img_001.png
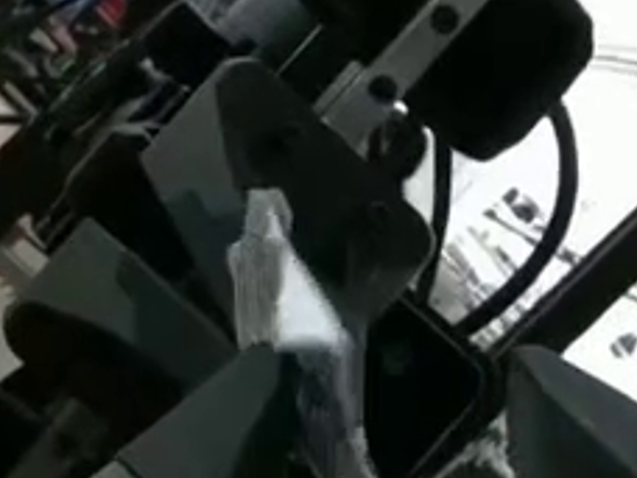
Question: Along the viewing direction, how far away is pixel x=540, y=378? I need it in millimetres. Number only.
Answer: 93

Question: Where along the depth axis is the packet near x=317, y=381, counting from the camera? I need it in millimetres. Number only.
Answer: 104

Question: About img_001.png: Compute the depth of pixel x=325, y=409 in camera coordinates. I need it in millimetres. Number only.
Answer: 105

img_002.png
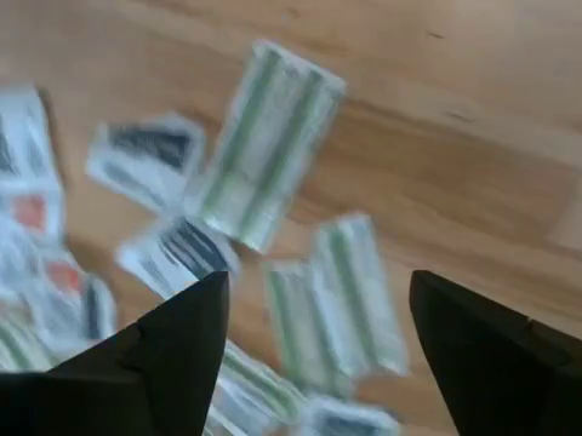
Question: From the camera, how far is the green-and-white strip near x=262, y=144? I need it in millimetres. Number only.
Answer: 175

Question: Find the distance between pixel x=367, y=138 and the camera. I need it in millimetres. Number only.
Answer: 167

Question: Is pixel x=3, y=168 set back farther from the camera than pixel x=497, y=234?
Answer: yes

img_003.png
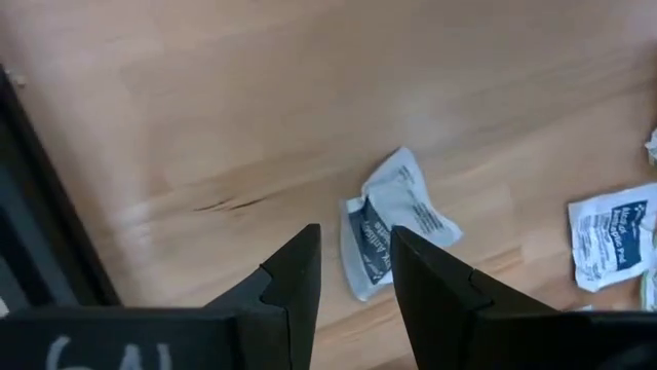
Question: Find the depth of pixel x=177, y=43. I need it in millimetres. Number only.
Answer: 114

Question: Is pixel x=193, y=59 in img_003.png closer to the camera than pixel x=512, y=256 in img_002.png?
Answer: yes

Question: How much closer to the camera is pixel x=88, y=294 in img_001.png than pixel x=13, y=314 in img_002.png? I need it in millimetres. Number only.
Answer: 66

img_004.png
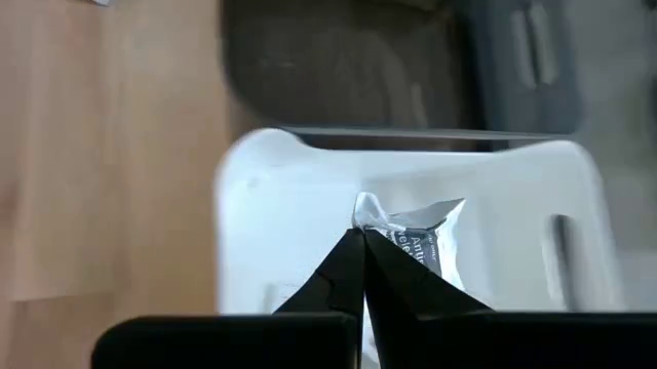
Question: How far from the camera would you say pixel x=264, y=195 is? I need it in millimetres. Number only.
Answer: 191

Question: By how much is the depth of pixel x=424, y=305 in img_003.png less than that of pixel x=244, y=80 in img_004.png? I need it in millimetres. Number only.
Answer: 120

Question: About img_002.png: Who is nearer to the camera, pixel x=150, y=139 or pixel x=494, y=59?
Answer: pixel x=494, y=59

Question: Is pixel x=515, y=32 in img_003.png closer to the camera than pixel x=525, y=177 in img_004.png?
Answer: yes

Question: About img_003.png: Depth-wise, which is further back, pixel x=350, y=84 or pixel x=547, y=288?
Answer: pixel x=547, y=288

